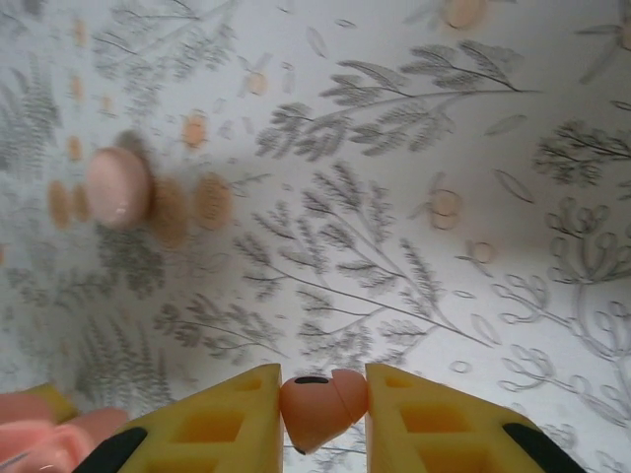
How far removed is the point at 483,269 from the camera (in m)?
0.126

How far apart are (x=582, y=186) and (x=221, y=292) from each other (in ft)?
0.539

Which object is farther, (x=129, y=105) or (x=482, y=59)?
(x=129, y=105)

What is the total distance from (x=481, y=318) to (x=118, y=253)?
233mm

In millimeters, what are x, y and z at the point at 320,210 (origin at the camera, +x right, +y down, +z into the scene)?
(1, -11, 160)

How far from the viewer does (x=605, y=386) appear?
11.0 cm

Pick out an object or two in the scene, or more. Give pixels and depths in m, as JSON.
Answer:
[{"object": "blurred pink disc", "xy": [118, 187], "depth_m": 0.213}]

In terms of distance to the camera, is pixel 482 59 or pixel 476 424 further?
pixel 482 59

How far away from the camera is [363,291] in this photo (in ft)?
0.503

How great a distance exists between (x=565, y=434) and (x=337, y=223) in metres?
0.103

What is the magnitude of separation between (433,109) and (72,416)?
155 mm

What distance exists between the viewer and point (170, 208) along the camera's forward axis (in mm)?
220

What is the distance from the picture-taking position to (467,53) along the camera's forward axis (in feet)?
0.392

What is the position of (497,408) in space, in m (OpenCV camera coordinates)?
(0.032, 0.031, 0.068)

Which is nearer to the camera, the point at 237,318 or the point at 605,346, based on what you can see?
the point at 605,346

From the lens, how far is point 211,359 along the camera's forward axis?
216mm

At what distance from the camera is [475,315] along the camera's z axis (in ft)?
0.423

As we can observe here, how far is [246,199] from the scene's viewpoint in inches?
7.24
